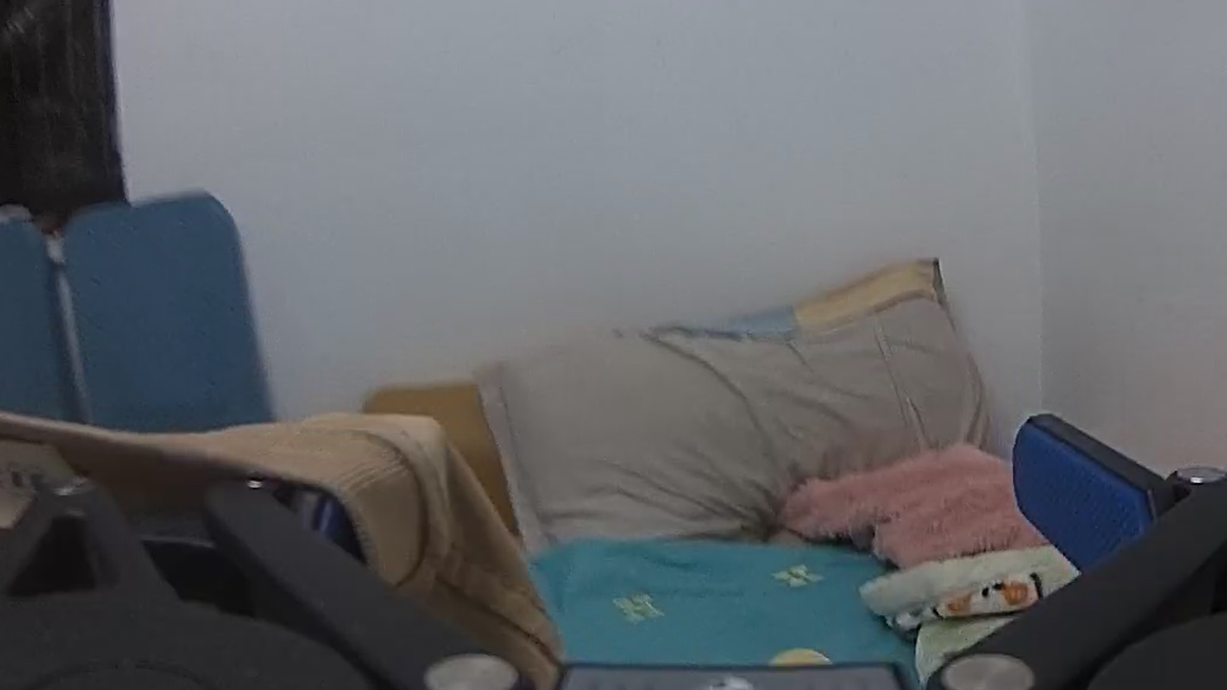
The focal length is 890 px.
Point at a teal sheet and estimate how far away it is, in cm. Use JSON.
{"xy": [718, 594], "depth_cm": 96.3}
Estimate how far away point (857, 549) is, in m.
1.029
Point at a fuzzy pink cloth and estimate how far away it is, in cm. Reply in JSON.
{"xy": [907, 489], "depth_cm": 97.8}
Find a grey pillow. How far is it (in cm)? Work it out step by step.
Location: (742, 428)
Edges: (506, 472), (979, 370)
Span in the image = sqrt((979 - 506)^2 + (472 - 370)^2) = 484 px
Real span: about 67.8 cm
Depth = focal length * real span / span in the image = 890 * 67.8 / 484 = 124.7 cm
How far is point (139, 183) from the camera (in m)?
1.249
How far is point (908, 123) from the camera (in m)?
1.354
